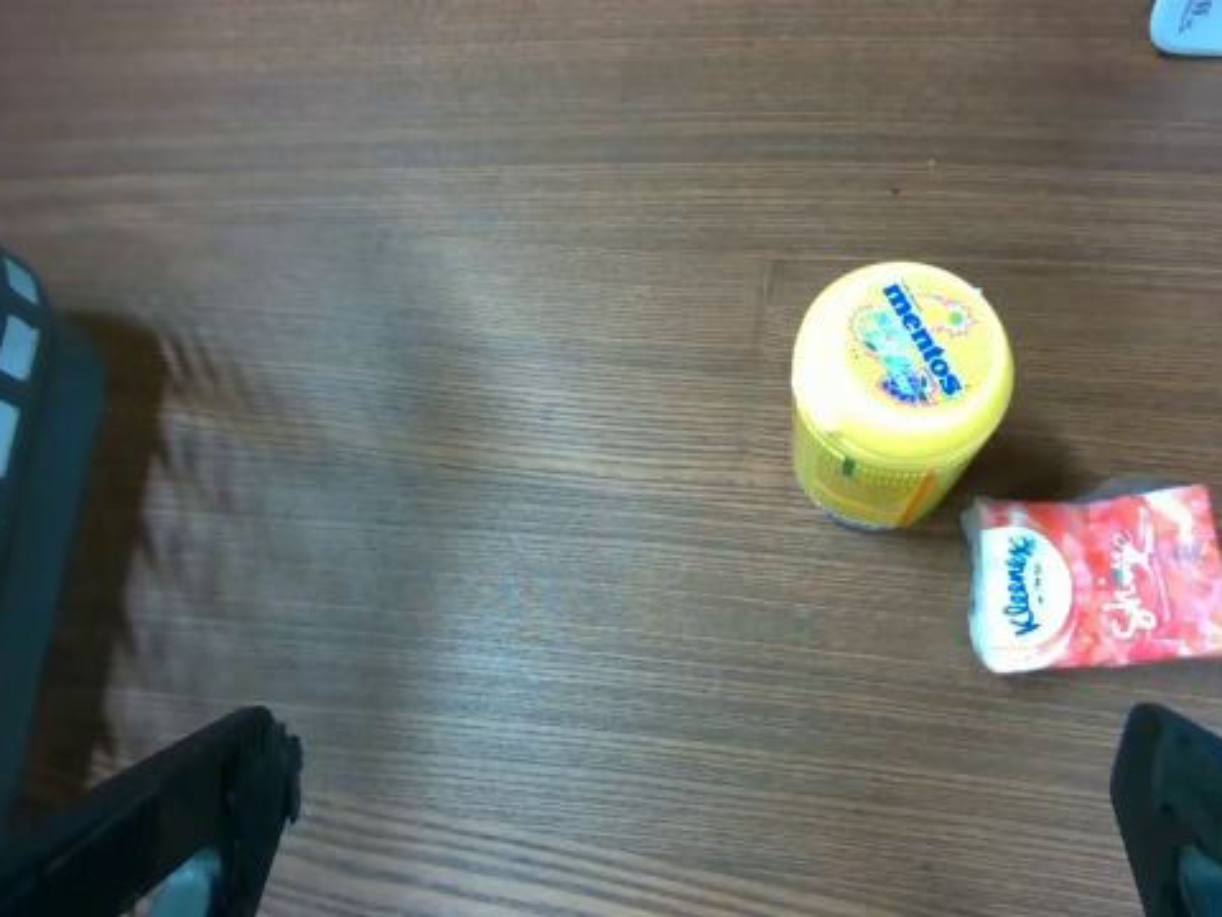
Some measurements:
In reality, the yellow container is 5 centimeters wide.
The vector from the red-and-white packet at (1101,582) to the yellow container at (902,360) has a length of 10 centimeters.
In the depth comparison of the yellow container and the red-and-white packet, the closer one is the yellow container.
